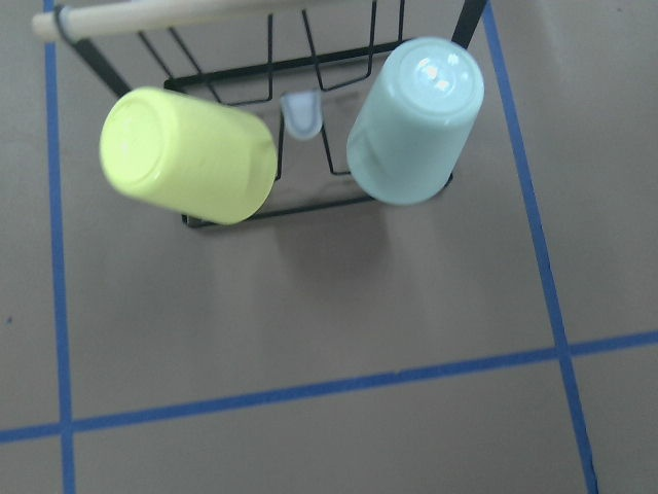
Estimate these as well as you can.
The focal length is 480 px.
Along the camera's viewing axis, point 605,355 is fifteen inches out.
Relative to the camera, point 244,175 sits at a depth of eleven inches.
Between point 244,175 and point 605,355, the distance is twelve inches.
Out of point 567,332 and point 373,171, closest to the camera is point 373,171.
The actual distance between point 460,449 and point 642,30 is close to fifteen inches.
